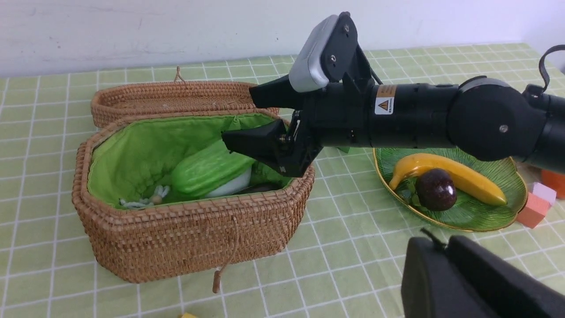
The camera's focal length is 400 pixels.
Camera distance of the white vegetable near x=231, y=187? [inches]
20.4 inches

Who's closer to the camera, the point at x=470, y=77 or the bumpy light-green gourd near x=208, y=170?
the bumpy light-green gourd near x=208, y=170

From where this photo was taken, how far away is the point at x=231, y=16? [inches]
29.6 inches

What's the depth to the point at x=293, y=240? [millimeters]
555 millimeters

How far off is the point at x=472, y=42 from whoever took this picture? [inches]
40.8 inches

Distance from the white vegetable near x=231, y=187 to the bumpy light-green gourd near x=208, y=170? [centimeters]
3.8 centimeters

